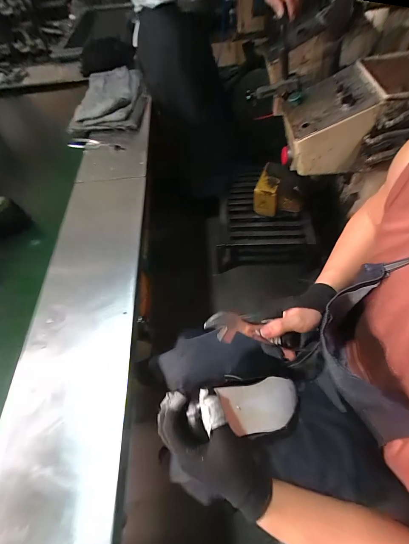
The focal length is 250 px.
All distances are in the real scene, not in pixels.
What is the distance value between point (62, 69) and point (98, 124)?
772mm

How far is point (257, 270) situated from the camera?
1.427m

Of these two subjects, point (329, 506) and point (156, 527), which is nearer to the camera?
point (329, 506)

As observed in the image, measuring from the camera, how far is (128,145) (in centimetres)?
102.6

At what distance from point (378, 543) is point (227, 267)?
3.905 ft

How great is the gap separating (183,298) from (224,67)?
1436 mm

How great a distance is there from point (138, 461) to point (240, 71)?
6.747 feet

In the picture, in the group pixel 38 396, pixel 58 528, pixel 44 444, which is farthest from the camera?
pixel 38 396

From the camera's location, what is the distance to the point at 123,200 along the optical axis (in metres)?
0.937

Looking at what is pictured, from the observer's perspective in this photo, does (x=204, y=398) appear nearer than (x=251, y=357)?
Yes

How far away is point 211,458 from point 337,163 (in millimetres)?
864

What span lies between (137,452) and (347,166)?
1.302m

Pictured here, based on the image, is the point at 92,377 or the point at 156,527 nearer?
the point at 92,377

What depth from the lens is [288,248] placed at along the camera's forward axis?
1.364 m

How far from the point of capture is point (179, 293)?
4.708 ft

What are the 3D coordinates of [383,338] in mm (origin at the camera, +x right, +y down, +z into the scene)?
(213, 79, 299)

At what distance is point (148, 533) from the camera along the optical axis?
88.2 centimetres

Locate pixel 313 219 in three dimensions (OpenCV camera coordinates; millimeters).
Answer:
(541, -262, 1251)

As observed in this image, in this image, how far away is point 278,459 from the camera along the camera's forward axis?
15.51 inches

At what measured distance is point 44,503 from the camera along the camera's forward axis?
38.2 centimetres

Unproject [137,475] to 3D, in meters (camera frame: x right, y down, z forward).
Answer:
(-0.256, 0.787, 0.967)

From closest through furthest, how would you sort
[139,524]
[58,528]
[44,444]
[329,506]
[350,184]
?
1. [329,506]
2. [58,528]
3. [44,444]
4. [139,524]
5. [350,184]

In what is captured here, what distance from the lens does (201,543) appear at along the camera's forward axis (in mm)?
892
